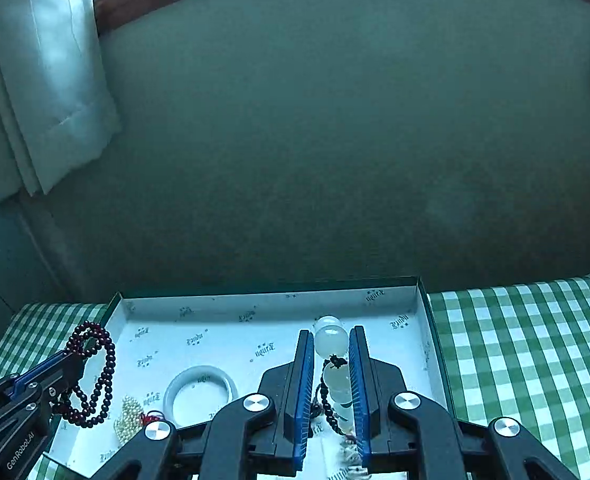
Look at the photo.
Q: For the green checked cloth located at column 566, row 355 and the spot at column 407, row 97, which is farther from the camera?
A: The spot at column 407, row 97
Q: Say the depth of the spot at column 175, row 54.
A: 399 mm
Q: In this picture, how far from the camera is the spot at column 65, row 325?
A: 353 mm
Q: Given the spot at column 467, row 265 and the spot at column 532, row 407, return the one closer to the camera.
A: The spot at column 532, row 407
